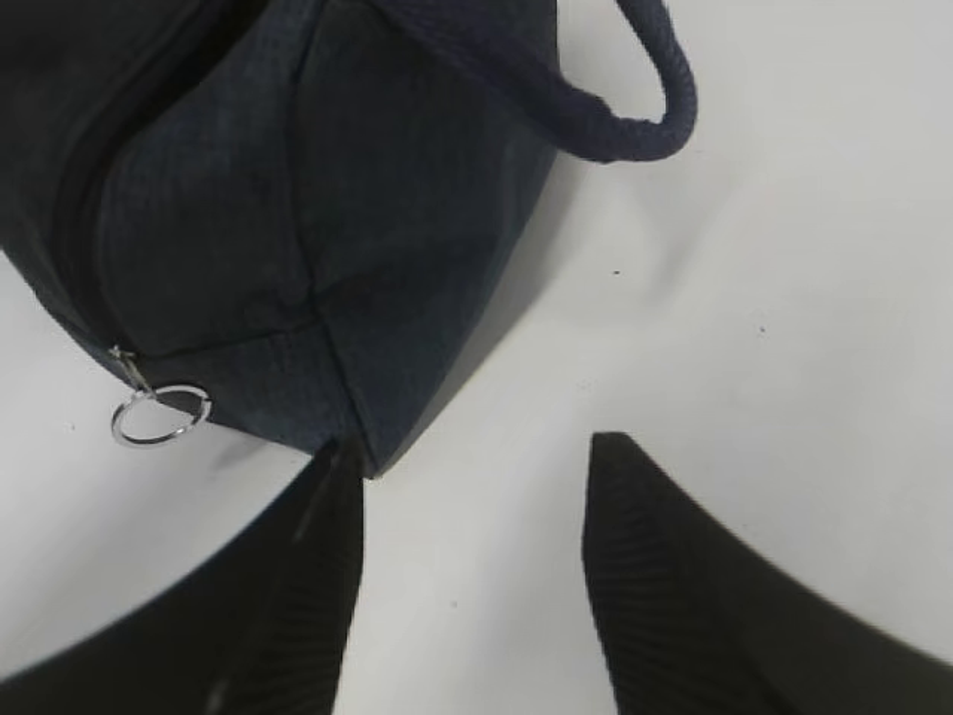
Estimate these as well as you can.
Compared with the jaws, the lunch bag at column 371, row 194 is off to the left.
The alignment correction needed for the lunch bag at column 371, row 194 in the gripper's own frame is 1.0 in left and 1.0 in up.
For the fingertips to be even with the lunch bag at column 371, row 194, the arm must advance 3.7 in.
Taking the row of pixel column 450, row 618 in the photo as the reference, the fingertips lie above it.
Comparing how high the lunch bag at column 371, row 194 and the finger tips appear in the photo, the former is higher.
